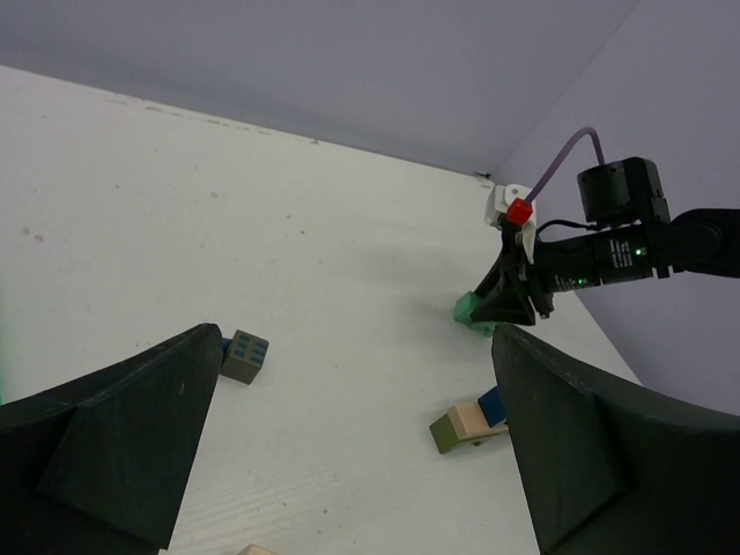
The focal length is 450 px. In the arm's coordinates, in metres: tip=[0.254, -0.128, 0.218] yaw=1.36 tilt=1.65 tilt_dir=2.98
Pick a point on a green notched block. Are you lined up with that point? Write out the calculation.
Green notched block: at (468, 301)
Going straight down, the gripper lands at: (196, 552)
Error right in the picture: about 0.239 m
Error up in the picture: about 0.299 m
Picture right, in the arm's axes = (cos(yaw), sin(yaw)) = (cos(1.36), sin(1.36)) = (0.209, 0.978)
Picture up, in the arm's axes = (-sin(yaw), cos(yaw)) = (-0.978, 0.209)
Move = error right * picture right + error up * picture up = 0.239 * (0.209, 0.978) + 0.299 * (-0.978, 0.209) = (-0.242, 0.296) m
Target = tip + move = (0.254, -0.128) + (-0.242, 0.296) = (0.012, 0.168) m
Distance to move = sqrt((-0.242)^2 + 0.296^2) = 0.382 m
Lined up (within 0.02 m)? 0.382 >= 0.02, so no
